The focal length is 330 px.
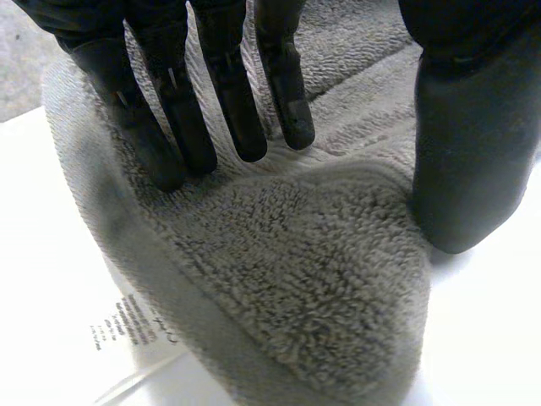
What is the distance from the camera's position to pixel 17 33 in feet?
1.673

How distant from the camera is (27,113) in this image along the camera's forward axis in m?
0.537

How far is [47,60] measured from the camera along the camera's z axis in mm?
541

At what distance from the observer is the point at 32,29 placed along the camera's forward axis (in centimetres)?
51.8
